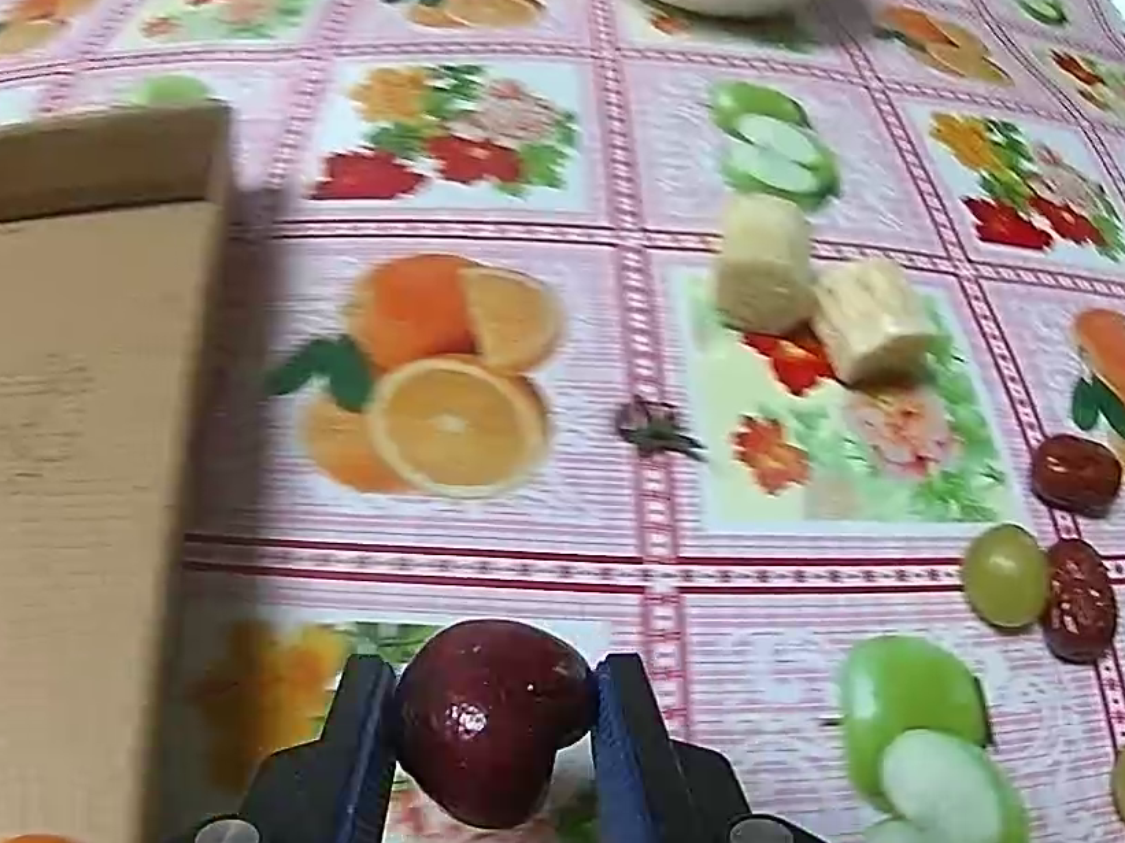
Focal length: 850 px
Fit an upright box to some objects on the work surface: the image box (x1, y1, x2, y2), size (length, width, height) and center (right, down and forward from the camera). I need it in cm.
- red date: [1043, 539, 1118, 663], [2.8, 1.7, 1.8], [13.0, 4.6, 18.5] cm
- green grape: [962, 524, 1048, 629], [2.1, 2.0, 1.8], [10.9, 3.9, 18.8] cm
- red date: [1029, 433, 1122, 515], [2.9, 1.7, 1.6], [14.7, 1.5, 21.1] cm
- banana piece: [813, 258, 936, 387], [3.7, 2.3, 2.8], [9.1, -2.7, 23.2] cm

